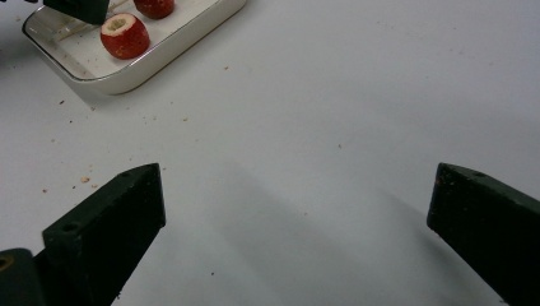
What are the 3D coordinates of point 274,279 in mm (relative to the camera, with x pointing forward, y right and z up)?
(103, 2, -47)

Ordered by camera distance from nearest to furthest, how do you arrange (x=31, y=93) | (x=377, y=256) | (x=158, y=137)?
(x=377, y=256) < (x=158, y=137) < (x=31, y=93)

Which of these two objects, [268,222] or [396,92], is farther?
[396,92]

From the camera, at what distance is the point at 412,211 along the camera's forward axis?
0.107 meters

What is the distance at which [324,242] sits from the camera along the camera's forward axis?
0.351 feet

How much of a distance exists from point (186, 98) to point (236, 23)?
0.248 ft

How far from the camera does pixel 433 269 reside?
95mm

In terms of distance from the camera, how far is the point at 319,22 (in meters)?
0.185

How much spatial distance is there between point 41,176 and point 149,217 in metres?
0.119

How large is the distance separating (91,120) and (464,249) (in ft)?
0.645

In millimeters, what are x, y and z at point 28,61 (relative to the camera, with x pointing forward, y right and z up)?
(226, -198, 75)

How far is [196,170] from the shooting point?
13.7cm

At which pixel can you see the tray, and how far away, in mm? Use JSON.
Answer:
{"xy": [158, 59], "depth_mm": 176}

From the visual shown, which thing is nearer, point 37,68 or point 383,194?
point 383,194

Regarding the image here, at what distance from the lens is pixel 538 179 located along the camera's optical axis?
10.6 cm

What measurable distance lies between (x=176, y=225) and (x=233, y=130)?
0.179 feet

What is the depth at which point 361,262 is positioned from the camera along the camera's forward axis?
0.101 m

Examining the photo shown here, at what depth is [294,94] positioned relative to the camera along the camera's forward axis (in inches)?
6.02
